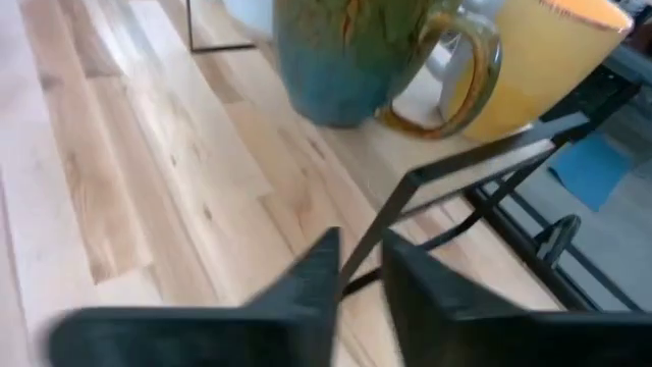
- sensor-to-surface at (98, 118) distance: 0.376 m
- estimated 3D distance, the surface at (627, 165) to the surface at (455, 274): 2.927 m
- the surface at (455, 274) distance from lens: 0.070 m
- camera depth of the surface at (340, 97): 0.187 m
